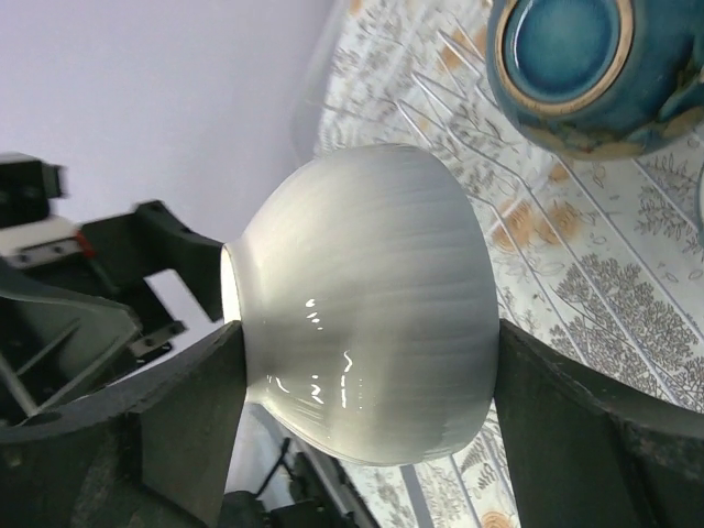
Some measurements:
Please tell me the depth of the spot at <418, 79> as seen from the camera.
(1) 47.1 cm
(2) 21.6 cm
(3) 9.9 cm
(4) 102.8 cm
1
Please tell me the depth of the spot at <30, 183> as seen from the camera.
(1) 30.6 cm
(2) 15.1 cm
(3) 62.0 cm
(4) 125.7 cm
1
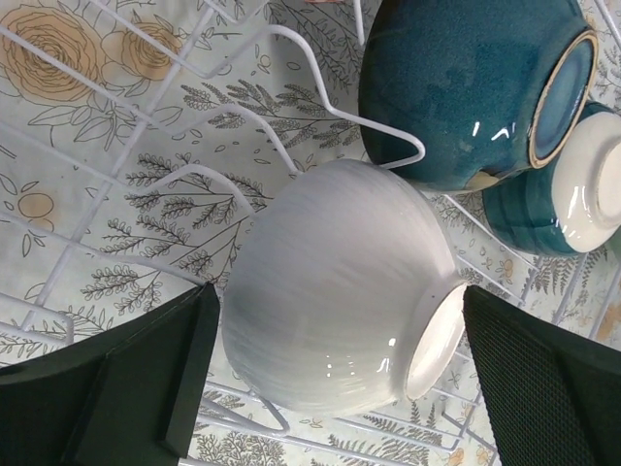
Please tell me the depth of the white bowl @ <340, 282> as seen from the camera.
(1) 6.7 cm
(2) 3.2 cm
(3) 14.3 cm
(4) 30.4 cm
3
Please tell me the depth of the dark teal bowl @ <467, 79> as seen from the camera.
(1) 15.8 cm
(2) 7.9 cm
1
